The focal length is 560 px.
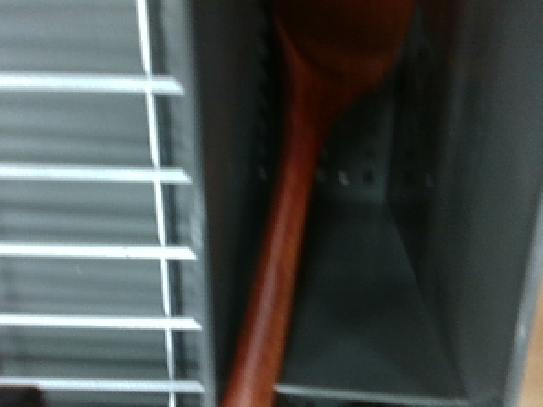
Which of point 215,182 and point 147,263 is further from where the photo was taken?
point 147,263

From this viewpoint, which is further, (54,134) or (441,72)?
(54,134)

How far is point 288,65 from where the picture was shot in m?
0.133

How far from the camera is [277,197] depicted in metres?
0.123

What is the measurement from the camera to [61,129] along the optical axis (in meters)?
0.208

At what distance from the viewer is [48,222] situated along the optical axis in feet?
0.737

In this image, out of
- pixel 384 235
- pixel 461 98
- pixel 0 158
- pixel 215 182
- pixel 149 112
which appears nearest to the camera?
pixel 215 182

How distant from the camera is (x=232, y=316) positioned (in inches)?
4.51

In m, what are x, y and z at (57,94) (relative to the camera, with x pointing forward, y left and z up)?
(0.202, 0.077, 0.039)

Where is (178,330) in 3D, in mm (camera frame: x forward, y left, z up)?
(240, 39, -54)

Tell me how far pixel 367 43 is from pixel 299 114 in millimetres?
35

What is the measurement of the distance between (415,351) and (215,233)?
0.182ft

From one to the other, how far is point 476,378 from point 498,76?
57mm

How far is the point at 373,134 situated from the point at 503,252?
0.306 feet

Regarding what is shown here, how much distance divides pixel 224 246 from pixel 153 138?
0.101 metres

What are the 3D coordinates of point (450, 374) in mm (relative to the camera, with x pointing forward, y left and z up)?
(117, -37, -35)

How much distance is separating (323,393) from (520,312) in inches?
1.64

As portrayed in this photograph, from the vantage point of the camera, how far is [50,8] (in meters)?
0.190

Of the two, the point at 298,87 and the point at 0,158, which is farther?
the point at 0,158

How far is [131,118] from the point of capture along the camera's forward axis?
204 millimetres

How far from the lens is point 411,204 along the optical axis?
6.29 inches

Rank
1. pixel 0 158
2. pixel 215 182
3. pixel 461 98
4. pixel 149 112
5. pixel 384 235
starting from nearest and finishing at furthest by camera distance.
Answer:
pixel 215 182 → pixel 461 98 → pixel 384 235 → pixel 149 112 → pixel 0 158

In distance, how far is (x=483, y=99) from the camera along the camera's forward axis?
0.110 meters
